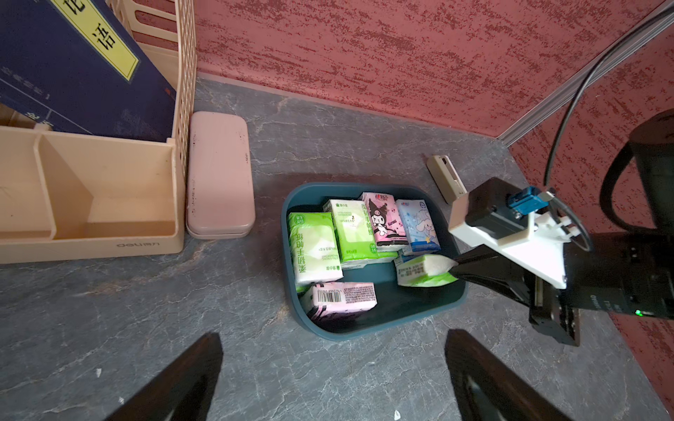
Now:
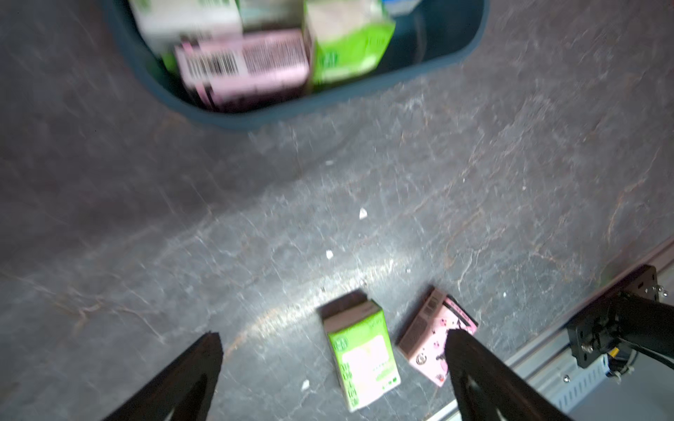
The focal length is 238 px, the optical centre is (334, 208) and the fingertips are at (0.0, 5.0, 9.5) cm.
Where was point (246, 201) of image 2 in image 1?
[310, 392]
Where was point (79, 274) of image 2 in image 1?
out of view
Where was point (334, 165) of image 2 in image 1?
[375, 366]
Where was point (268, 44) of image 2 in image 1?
[356, 288]
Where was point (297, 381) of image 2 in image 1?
out of view
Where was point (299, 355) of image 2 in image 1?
out of view
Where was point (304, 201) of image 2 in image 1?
[352, 397]
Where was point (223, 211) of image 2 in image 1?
[292, 400]
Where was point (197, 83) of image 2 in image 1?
[320, 305]
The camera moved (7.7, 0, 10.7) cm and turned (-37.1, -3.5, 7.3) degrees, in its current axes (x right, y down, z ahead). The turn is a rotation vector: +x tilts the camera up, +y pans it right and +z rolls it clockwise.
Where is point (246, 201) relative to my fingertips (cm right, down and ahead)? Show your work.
Same point in image 1: (310, 392)
Lens distortion: small
Without the rotation = (310, 392) rotated by (37.1, 3.5, -7.3) degrees = (338, 211)
Disparity in x = 338 - 246 = 92 px
Pixels from centre = 338 - 334 = 4 px
Depth = (focal length * move right - pixels from centre * move ahead) / disparity = (238 * 7.7 - 4 * 10.7) / 92 = (1832.6 - 42.8) / 92 = 1789.8 / 92 = 19.5 cm
Right of the camera = (x - centre x) * depth / focal length = (246 - 334) * 19.5 / 238 = -7.2 cm
Down from the camera = (y - centre y) * depth / focal length = (201 - 208) * 19.5 / 238 = -0.6 cm
Offset = (right, down, depth) - fingertips = (-7.2, -0.6, 19.5) - (0.0, 5.0, 9.5) = (-7.2, -5.6, 10.0) cm
Between the fingers? no
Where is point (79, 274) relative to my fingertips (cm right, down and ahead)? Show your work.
Same point in image 1: out of view, so can't triangulate
Depth by eye ≈ 16.5 cm
Right of the camera ≈ -17.8 cm
Down from the camera ≈ 4.3 cm
Offset = (right, down, depth) - fingertips = (-17.8, 4.3, 16.5) - (0.0, 5.0, 9.5) = (-17.8, -0.7, 7.0) cm
Between the fingers? no
